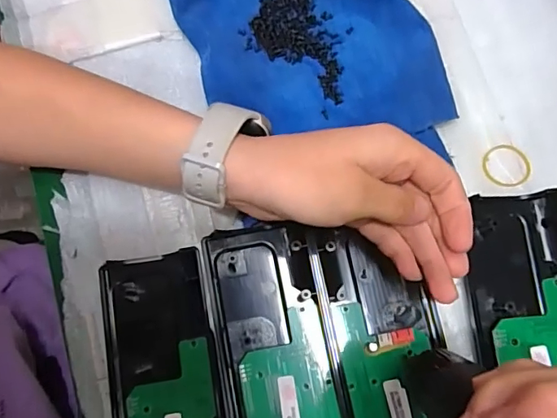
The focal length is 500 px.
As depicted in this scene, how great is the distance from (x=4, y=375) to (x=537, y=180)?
349mm

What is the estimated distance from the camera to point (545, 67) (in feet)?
1.165

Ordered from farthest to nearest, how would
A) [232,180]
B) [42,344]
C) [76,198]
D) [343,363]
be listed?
[42,344], [76,198], [343,363], [232,180]

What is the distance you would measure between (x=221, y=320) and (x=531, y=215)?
0.212 metres

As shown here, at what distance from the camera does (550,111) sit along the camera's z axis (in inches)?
13.72

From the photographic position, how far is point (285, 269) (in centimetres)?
31.9

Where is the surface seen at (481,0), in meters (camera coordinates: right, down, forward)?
(0.148, -0.152, 0.367)

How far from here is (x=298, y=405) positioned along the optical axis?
298 mm

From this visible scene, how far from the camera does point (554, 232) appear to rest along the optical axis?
322 mm

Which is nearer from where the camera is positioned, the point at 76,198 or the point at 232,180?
the point at 232,180

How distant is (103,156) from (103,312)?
101 millimetres

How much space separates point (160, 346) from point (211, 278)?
0.173 ft

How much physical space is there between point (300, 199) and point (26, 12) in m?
0.272

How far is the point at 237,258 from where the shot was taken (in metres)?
0.322

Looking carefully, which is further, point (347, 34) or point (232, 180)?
point (347, 34)

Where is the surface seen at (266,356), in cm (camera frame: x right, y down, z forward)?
(-0.8, 9.0, 30.3)

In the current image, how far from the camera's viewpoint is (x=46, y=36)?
1.181 ft

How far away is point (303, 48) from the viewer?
353mm

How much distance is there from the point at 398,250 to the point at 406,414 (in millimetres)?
98

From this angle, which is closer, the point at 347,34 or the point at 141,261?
the point at 141,261

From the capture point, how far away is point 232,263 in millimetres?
322

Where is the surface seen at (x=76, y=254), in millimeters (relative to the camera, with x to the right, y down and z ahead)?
(-135, 30, 330)

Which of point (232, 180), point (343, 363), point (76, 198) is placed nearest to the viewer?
point (232, 180)
